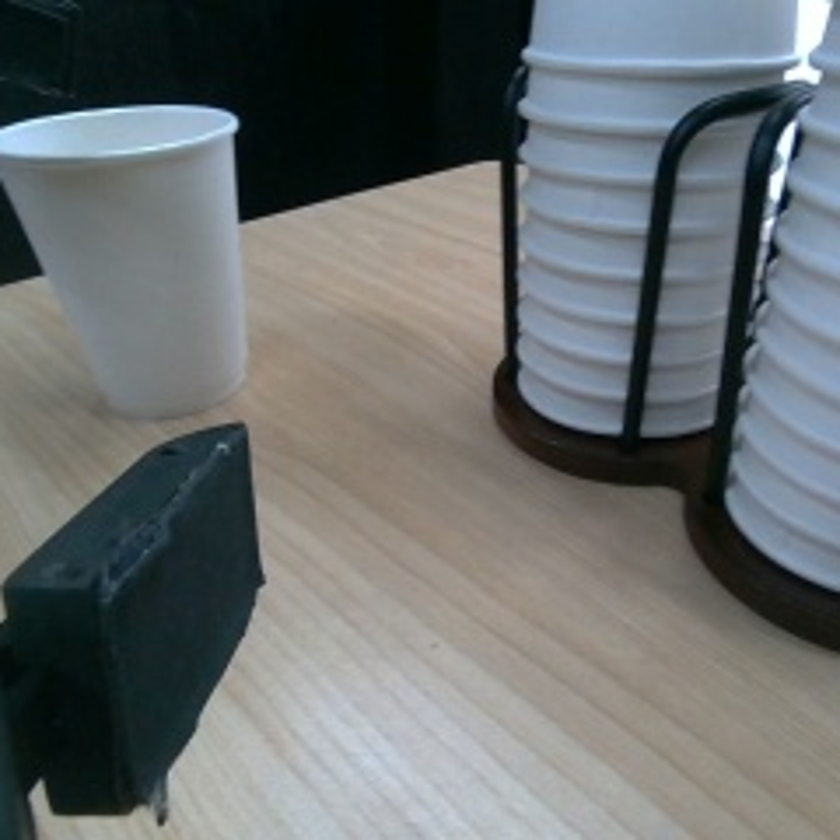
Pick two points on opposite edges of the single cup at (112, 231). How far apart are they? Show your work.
Physical span ≈ 12.3 cm
Edge pixels: (107, 111), (122, 412)
Span in pixels = √((122 − 107)² + (412 − 111)²) = 301 px
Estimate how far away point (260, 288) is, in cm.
41.9
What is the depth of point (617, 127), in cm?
21.5
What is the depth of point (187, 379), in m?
0.304
